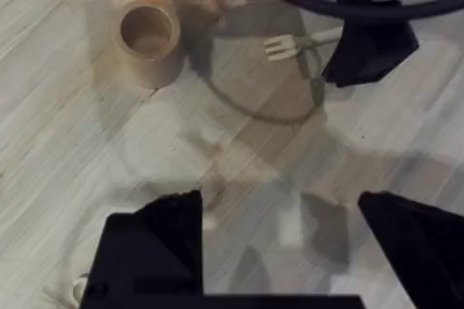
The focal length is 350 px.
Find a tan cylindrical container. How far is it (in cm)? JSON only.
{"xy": [147, 33], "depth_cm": 32.8}
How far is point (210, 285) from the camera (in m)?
0.317
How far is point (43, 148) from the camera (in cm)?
33.2
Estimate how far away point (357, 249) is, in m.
0.328
